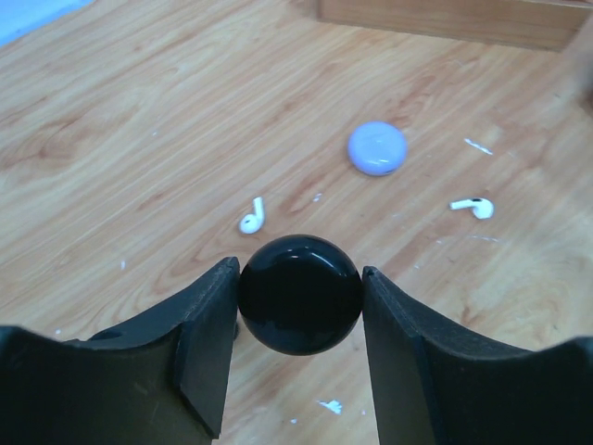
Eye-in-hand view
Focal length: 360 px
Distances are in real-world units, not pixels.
Prompt: Based on this photo, what's the distance between the point at <483, 187> and the point at <400, 312>?
Response: I'd say 26.0 cm.

Prompt: Based on this photo, what's the distance between the point at <431, 387> and the point at <122, 95>?
Response: I'd say 38.1 cm.

Prompt: Based on this photo, what's the distance between the point at <506, 97> and the point at <94, 24>?
Response: I'd say 43.8 cm.

Prompt: From the camera, how far is the point at <431, 387>?
Response: The camera is 6.7 cm from the point at <431, 387>.

Prompt: Find the distance between the point at <506, 97> and the camera.
Response: It's 35.0 cm away.

Prompt: Which is closer to the camera if you compare the point at <400, 312> and the point at <483, 187>?
Response: The point at <400, 312>, by the look of it.

